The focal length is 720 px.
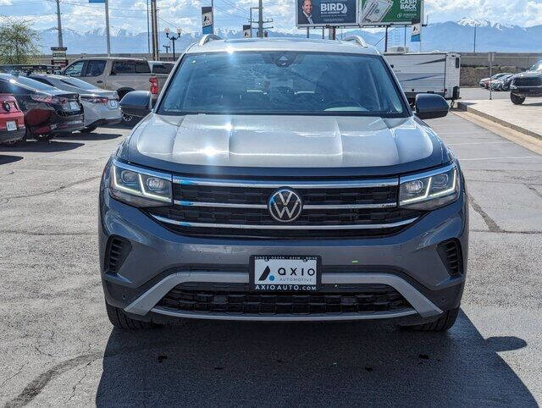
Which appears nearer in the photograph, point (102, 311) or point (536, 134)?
point (102, 311)

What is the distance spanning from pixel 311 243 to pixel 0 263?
3.40 meters

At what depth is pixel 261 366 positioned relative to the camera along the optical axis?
3873 mm

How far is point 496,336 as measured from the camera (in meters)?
4.34

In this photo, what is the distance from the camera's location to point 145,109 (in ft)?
18.4

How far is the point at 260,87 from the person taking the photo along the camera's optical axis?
5.02 m

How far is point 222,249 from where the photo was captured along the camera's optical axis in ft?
11.2

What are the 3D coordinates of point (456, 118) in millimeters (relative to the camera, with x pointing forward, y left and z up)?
(24609, -6366, 2915)

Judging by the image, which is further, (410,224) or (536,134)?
(536,134)

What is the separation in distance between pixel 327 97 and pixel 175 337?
1.95 metres

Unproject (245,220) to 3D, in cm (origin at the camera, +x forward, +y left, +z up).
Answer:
(350, 13, -8)

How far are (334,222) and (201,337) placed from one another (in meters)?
1.27

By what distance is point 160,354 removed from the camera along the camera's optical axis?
13.2 feet

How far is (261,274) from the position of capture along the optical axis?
3.42 metres

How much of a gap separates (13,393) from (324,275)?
164 centimetres

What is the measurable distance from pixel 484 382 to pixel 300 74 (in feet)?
8.27

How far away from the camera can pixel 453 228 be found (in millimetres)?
3621

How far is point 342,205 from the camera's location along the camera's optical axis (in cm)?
350

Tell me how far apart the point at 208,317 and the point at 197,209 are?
53 cm

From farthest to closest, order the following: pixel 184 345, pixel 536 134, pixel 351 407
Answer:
pixel 536 134, pixel 184 345, pixel 351 407

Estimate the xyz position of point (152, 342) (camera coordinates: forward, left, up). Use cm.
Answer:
(420, 69, -81)

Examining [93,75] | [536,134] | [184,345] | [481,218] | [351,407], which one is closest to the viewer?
[351,407]

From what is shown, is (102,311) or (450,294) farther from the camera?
(102,311)
